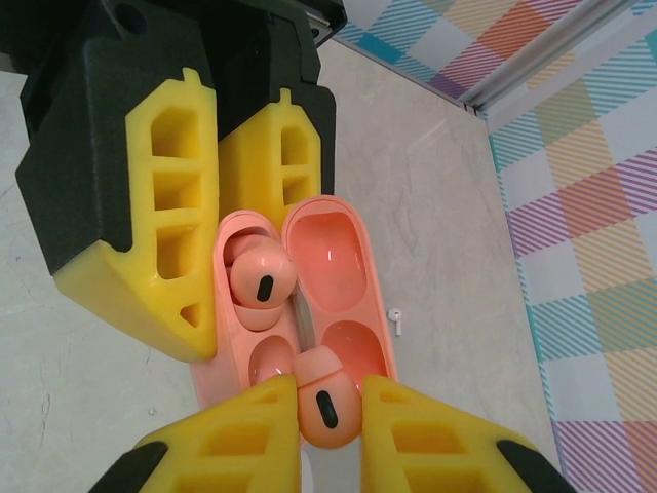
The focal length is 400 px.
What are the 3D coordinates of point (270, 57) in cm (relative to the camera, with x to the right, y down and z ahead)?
(-1.3, -4.6, 9.7)

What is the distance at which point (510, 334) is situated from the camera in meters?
0.59

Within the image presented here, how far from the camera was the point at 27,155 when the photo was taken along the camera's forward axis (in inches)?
3.80

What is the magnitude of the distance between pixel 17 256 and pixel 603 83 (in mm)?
793

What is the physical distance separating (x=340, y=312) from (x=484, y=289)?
546 mm

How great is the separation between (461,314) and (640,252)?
26.1cm

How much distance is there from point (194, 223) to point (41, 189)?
0.125 feet

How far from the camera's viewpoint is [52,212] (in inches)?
3.43

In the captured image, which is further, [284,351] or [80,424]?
[80,424]

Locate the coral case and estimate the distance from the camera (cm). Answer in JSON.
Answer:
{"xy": [334, 248], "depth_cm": 10.2}

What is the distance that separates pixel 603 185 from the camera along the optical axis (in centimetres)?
60.3

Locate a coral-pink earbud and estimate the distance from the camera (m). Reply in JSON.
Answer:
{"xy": [326, 412], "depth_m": 0.082}

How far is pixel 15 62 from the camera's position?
96mm

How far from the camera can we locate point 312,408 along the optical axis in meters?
0.08

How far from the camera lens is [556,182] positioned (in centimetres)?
66.4

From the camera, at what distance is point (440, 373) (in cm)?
48.7

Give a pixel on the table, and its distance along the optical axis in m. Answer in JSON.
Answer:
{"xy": [431, 154], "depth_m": 0.637}

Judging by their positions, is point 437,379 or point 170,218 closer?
point 170,218

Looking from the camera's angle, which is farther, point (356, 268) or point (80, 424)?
point (80, 424)

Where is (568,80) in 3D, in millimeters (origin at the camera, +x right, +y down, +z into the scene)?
(417, -285, 681)
